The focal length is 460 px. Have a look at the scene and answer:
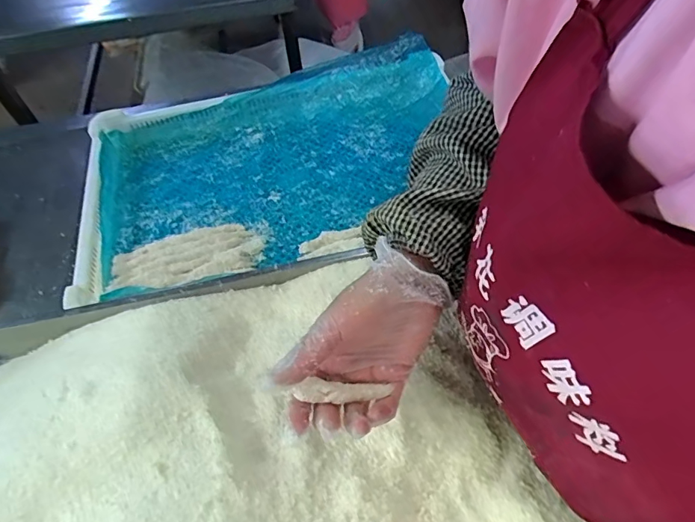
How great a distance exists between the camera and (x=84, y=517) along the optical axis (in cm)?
38.7

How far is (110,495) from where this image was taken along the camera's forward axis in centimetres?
39.8

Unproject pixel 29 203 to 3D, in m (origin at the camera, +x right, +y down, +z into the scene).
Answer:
(-0.511, -0.092, 0.731)

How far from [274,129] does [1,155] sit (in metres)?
0.481

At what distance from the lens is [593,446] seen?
24.6cm

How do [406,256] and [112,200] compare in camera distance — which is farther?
[112,200]

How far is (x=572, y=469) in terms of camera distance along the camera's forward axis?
274mm

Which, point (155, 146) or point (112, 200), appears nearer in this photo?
point (112, 200)

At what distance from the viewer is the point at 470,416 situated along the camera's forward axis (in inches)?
16.47

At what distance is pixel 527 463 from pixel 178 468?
305mm

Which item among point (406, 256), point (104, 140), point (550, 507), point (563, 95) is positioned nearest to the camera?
point (563, 95)

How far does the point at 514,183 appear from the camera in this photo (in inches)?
10.15

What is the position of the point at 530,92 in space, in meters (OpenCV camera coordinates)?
(0.110, -0.101, 0.273)

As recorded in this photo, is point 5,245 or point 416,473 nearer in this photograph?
point 416,473

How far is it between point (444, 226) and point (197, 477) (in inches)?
11.58

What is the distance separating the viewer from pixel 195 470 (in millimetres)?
393

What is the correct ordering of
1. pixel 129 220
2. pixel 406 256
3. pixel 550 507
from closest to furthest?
pixel 406 256 < pixel 550 507 < pixel 129 220

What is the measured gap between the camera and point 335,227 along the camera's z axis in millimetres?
645

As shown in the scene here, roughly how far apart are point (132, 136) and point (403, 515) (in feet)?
2.293

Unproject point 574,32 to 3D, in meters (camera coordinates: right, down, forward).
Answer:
(0.115, -0.116, 0.231)

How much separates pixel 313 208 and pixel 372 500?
0.407m

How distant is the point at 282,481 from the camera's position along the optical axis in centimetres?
39.5

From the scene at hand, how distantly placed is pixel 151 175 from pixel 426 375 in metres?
0.549
